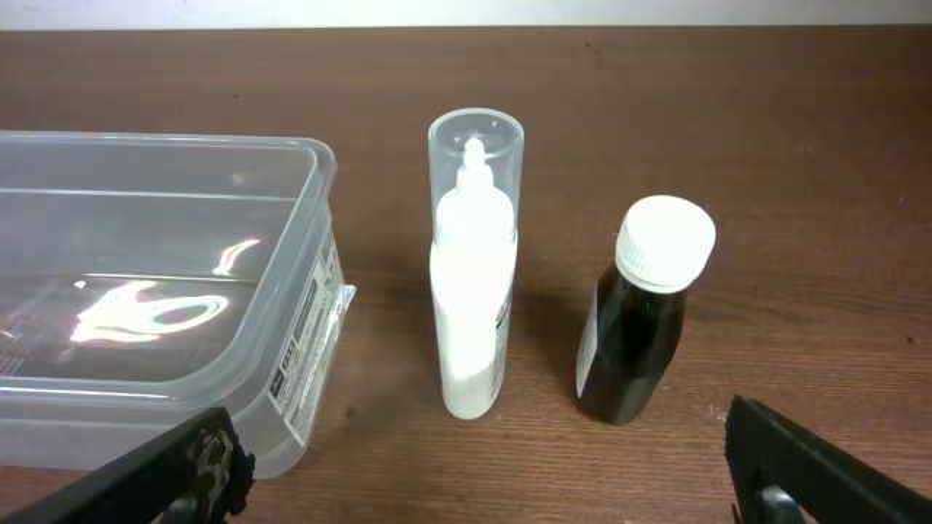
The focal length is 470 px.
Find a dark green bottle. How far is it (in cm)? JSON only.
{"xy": [664, 245], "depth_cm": 15.4}
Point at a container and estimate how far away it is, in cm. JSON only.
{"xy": [176, 296], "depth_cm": 28.6}
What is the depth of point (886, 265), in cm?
29.1
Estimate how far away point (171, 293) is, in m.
0.288
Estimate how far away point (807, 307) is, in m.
0.270
